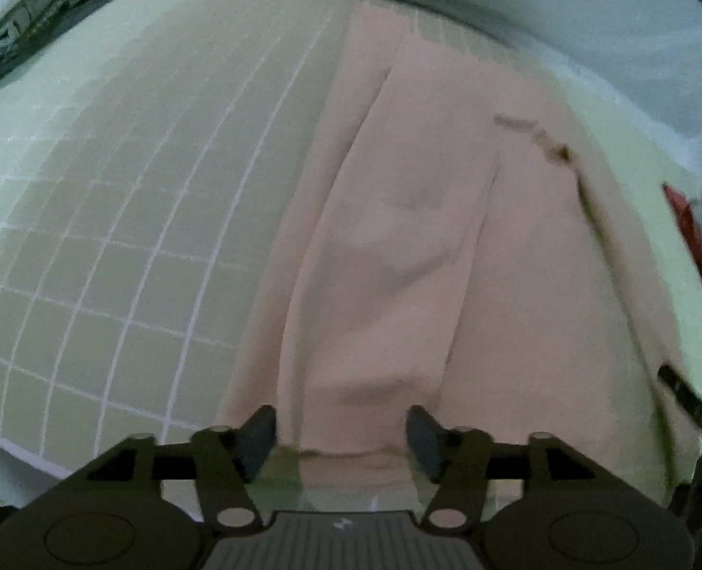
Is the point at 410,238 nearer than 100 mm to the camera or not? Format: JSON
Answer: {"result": false}
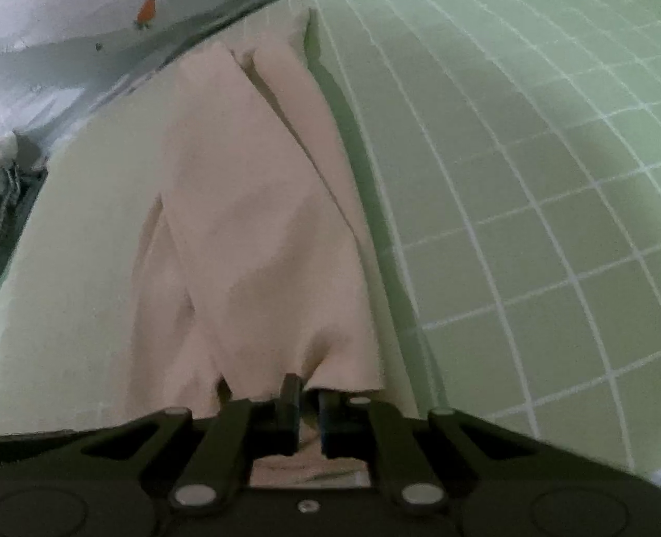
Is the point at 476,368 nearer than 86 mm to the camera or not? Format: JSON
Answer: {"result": false}
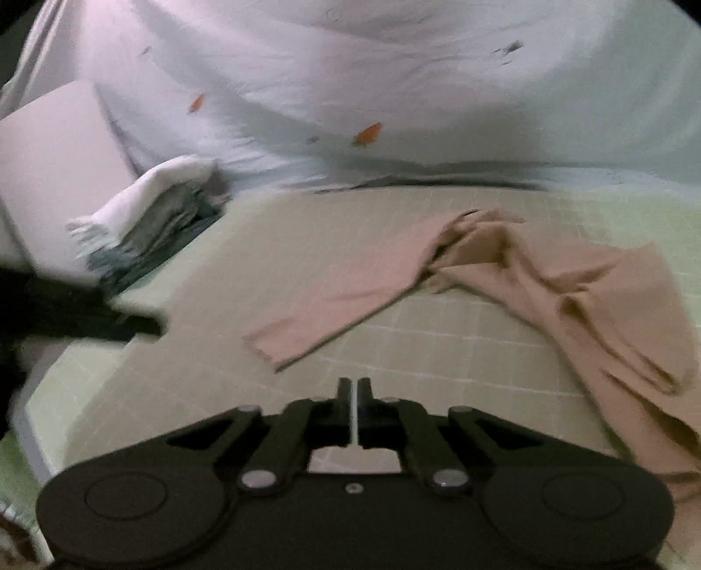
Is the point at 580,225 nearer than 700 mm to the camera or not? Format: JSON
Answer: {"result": true}
